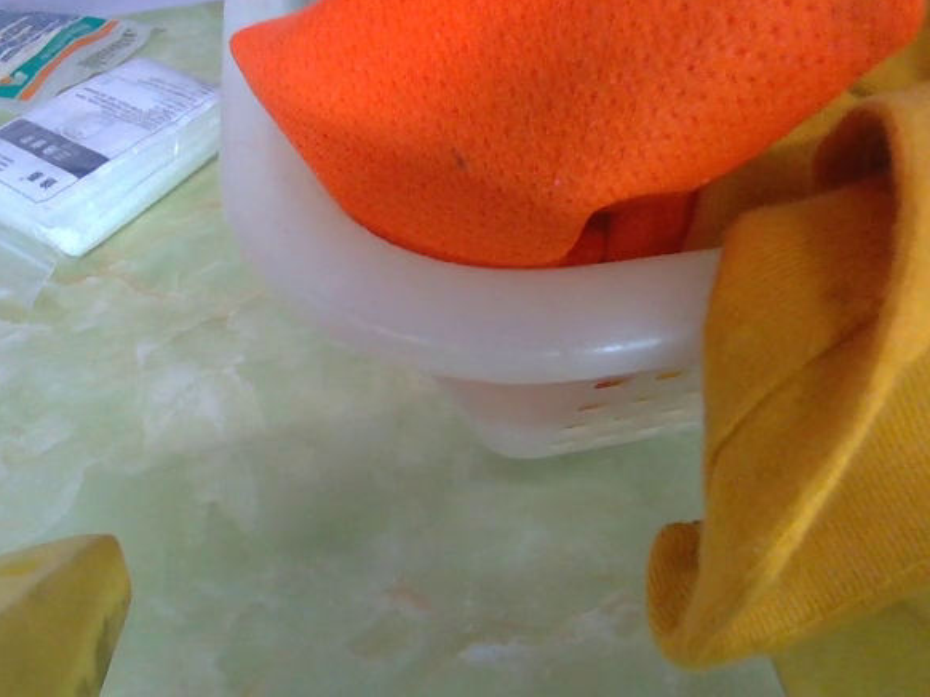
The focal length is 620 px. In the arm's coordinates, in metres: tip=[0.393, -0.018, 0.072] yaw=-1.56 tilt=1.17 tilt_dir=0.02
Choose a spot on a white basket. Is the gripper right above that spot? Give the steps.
White basket: at (435, 306)
Going straight down, the gripper lands at: (448, 659)
Error right in the image: about 0.002 m
Error up in the image: about 0.020 m
Image right, in the arm's axes = (cos(yaw), sin(yaw)) = (cos(-1.56), sin(-1.56)) = (0.011, -1.000)
Image up, in the arm's axes = (-sin(yaw), cos(yaw)) = (1.000, 0.011)
Move = error right * image right + error up * image up = 0.002 * (0.011, -1.000) + 0.020 * (1.000, 0.011) = (0.020, -0.002) m
Goal = tip + move = (0.393, -0.018) + (0.020, -0.002) = (0.413, -0.020) m
Length of the move = sqrt(0.020^2 + (-0.002)^2) = 0.02010 m
Lined up (within 0.02 m)? 0.02010 >= 0.02, so no
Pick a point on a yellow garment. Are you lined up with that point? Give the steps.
Yellow garment: at (802, 410)
Going straight down, the gripper lands at: (448, 659)
Error right in the image: about 0.038 m
Error up in the image: about -0.001 m
Image right, in the arm's axes = (cos(yaw), sin(yaw)) = (cos(-1.56), sin(-1.56)) = (0.011, -1.000)
Image up, in the arm's axes = (-sin(yaw), cos(yaw)) = (1.000, 0.011)
Move = error right * image right + error up * image up = 0.038 * (0.011, -1.000) + (-0.001) * (1.000, 0.011) = (-0.001, -0.038) m
Goal = tip + move = (0.393, -0.018) + (-0.001, -0.038) = (0.392, -0.056) m
Length of the move = sqrt((-0.001)^2 + (-0.038)^2) = 0.038 m
Lined up (within 0.02 m)? 0.038 >= 0.02, so no
